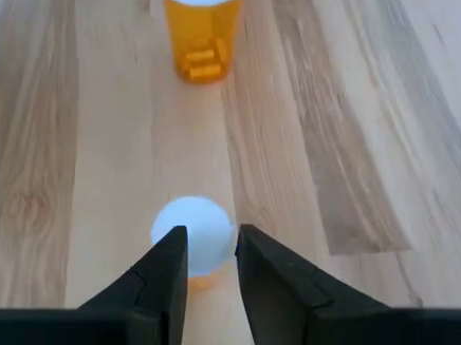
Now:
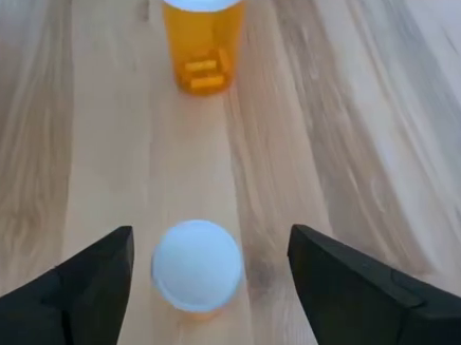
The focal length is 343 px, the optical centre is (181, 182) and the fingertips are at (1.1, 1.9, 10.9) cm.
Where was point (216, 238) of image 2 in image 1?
[210, 213]
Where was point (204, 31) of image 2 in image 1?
[203, 23]
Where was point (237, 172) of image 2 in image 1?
[233, 156]
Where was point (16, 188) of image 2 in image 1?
[26, 172]
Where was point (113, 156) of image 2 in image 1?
[117, 141]
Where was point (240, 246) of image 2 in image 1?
[234, 222]
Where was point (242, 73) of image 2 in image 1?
[239, 62]
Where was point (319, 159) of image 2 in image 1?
[310, 146]
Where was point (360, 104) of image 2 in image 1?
[350, 95]
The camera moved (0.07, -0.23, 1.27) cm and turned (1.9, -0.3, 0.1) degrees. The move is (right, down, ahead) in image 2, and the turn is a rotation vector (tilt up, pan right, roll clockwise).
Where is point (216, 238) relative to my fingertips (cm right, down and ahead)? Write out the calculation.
Same point in image 1: (210, 213)
Lens distortion: small
With the camera's turn undone = (210, 213) rotated by (-1.9, 0.3, -0.1) degrees = (212, 224)
Shift in y = 224 - 238 = -14 px
Pixels from centre = 224 - 182 = 42 px
Depth = (focal length * move down - pixels from centre * move ahead) / shift = (343 * (-0.23) - 42 * 1.27) / (-14) = (-78.89 - 53.34) / (-14) = -132.23 / (-14) = 9.4 cm
Right of the camera = (x - centre x) * depth / focal length = (216 - 181) * 9.4 / 343 = 1.0 cm
Down from the camera = (y - centre y) * depth / focal length = (238 - 182) * 9.4 / 343 = 1.5 cm
From the fingertips = (right, down, depth) - fingertips = (1.0, 1.5, 9.4) - (1.1, 1.9, 10.9) = (-0.1, -0.4, -1.5) cm
Would the fingertips close on that exact spot? yes
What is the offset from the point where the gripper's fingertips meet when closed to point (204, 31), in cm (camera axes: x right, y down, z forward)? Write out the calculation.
Same point in image 1: (203, 23)
Lens distortion: small
With the camera's turn undone = (203, 23) rotated by (-1.9, 0.3, -0.1) degrees = (204, 37)
Shift in y = 37 - 31 = 6 px, too small to triangulate
Depth by eye ~ 16.3 cm
Right of the camera = (x - centre x) * depth / focal length = (204 - 181) * 16.3 / 343 = 1.1 cm
Down from the camera = (y - centre y) * depth / focal length = (31 - 182) * 16.3 / 343 = -7.2 cm
From the fingertips = (right, down, depth) - fingertips = (1.1, -7.2, 16.3) - (1.1, 1.9, 10.9) = (0.0, -9.1, 5.4) cm
Would the fingertips close on that exact spot? no
